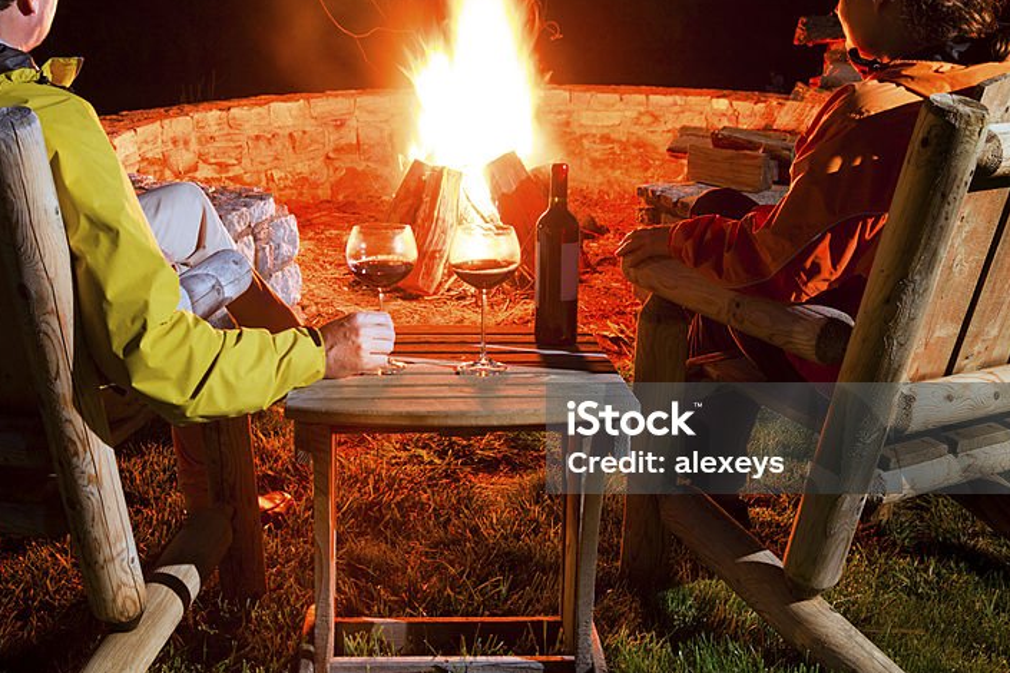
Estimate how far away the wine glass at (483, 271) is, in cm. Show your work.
Opposite edges: (484, 221), (484, 375)
True span ~ 34.6 cm
Apparent span = 375 - 221 = 154 px
Focal length ~ 970 px
Distance = focal length * true span / apparent span = 970 * 34.6 / 154 = 217.9 cm
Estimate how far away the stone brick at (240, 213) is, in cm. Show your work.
Opposite edges: (213, 205), (277, 205)
True span ~ 27.3 cm
Apparent span = 277 - 213 = 64 px
Distance = focal length * true span / apparent span = 970 * 27.3 / 64 = 413.8 cm
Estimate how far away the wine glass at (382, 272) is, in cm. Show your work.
Opposite edges: (382, 222), (382, 310)
True span ~ 21.2 cm
Apparent span = 310 - 222 = 88 px
Distance = focal length * true span / apparent span = 970 * 21.2 / 88 = 233.7 cm
